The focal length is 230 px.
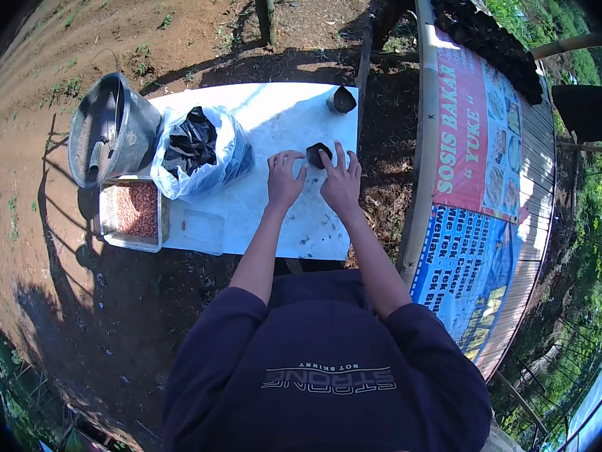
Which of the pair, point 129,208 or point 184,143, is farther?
point 129,208

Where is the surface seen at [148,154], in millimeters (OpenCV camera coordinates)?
(-437, -208, 537)

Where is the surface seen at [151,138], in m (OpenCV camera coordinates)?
(-0.416, -0.246, 0.512)

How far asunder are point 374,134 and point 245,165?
0.929 m

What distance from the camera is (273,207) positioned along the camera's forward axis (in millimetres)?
469

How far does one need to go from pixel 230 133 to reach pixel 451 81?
646mm

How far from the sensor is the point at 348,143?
0.575 m

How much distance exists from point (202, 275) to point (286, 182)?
3.762 ft

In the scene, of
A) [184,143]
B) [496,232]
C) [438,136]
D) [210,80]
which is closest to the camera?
[184,143]

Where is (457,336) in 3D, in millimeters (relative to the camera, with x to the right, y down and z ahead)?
(581, 408, 642)

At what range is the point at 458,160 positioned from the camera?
1.754ft

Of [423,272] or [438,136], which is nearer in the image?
[438,136]

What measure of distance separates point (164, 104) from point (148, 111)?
0.672ft

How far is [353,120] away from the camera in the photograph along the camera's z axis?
0.563 metres

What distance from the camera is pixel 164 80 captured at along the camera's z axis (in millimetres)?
1045

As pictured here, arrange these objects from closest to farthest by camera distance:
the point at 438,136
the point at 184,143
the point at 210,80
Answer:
the point at 184,143 < the point at 438,136 < the point at 210,80

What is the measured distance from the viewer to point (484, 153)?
531 millimetres

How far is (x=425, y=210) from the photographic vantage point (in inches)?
21.84

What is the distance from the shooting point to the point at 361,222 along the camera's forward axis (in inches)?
17.79

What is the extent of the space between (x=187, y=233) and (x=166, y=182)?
0.241 meters

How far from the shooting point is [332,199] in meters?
0.481

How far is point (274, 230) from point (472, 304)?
29.16 inches
